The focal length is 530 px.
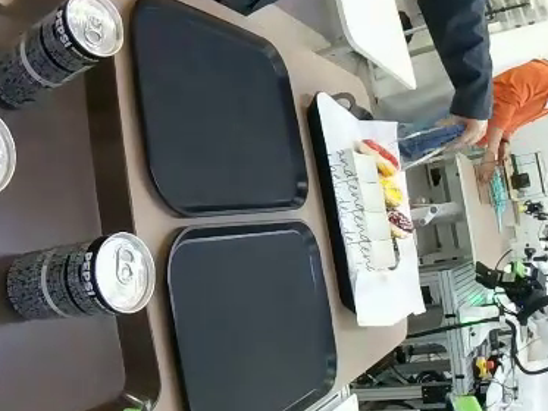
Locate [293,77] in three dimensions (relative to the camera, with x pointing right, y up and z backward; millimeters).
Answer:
(31, 212, -857)

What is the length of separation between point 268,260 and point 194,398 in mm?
225

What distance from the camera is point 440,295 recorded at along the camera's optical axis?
276.4cm

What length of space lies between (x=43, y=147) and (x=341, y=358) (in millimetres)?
591

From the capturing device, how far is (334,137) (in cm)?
84.2

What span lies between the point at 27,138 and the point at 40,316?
15.0 centimetres

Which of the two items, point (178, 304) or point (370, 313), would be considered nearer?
point (178, 304)

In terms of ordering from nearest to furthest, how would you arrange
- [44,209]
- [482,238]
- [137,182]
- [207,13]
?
1. [44,209]
2. [137,182]
3. [207,13]
4. [482,238]

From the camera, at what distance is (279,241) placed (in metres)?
0.727

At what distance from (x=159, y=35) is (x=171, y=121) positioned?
0.339 ft

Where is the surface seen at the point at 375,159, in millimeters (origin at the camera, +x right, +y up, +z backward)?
(188, 88, -976)

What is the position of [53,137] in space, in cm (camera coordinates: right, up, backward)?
(-19.0, 6.2, -43.2)

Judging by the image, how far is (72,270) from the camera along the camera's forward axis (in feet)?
1.038

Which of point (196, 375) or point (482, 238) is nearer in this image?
point (196, 375)

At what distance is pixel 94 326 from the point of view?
43.2 cm

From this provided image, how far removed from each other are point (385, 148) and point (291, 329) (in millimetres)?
475

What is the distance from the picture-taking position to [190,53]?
2.051 ft

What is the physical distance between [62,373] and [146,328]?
91mm

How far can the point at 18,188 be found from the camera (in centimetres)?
39.4

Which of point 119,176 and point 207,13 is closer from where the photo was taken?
point 119,176

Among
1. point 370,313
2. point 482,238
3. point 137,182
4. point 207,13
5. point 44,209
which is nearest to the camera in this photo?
point 44,209

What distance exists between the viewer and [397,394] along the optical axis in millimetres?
2673

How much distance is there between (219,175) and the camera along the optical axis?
0.632m
